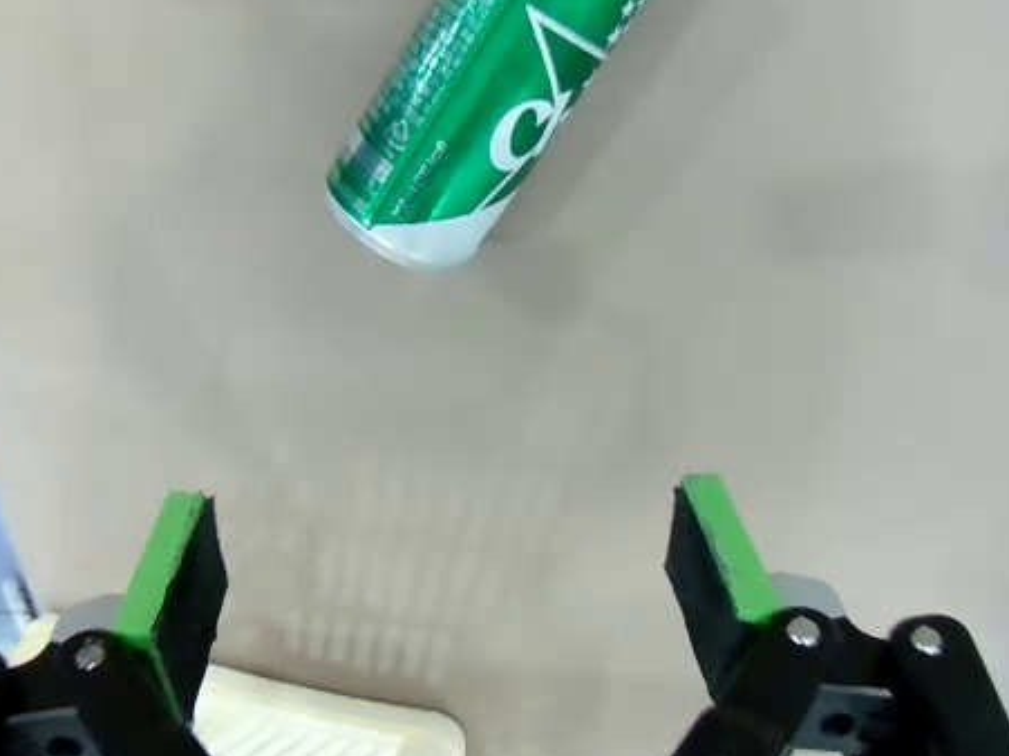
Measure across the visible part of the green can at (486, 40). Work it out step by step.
Physical size ≈ 4.8 cm
Opposite edges: (435, 7), (578, 98)
Size in the image = √((578 - 435)² + (98 - 7)²) = 169 px
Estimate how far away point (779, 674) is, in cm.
8.5
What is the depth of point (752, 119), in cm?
24.3
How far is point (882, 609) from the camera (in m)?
0.271
